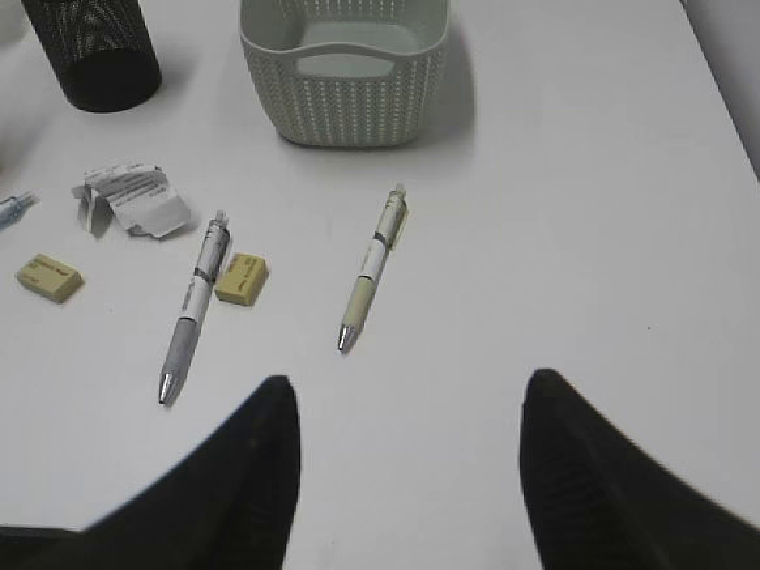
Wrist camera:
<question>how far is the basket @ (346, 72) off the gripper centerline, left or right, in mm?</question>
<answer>41 millimetres to the left</answer>
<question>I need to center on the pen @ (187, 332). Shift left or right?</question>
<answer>left</answer>
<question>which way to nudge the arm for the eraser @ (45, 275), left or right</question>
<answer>left</answer>
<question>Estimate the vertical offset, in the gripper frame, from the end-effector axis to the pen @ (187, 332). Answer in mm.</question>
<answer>108 millimetres down</answer>
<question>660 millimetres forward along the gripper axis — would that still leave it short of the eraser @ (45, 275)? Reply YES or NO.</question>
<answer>NO</answer>
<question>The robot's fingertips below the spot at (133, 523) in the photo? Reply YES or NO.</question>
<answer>NO</answer>
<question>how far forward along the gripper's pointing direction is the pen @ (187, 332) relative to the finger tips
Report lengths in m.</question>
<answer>0.240 metres</answer>
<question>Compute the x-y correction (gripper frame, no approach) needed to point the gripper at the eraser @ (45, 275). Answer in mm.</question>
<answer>224 millimetres to the left; 84 millimetres down</answer>
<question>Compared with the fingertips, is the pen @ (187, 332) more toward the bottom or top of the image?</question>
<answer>top</answer>
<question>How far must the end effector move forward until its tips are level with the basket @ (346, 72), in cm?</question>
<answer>38.5 centimetres</answer>
